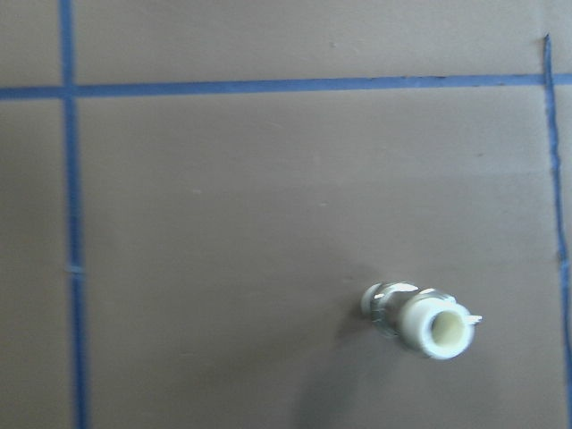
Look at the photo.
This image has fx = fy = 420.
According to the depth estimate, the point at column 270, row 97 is 13.0 in from the camera.
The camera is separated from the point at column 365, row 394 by 13.1 in.
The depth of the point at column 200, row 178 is 12.6 in.
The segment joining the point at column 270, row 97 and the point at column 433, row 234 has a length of 6.9 in.
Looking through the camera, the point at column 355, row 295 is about 13.2 in away.
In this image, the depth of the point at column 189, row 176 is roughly 12.6 in.
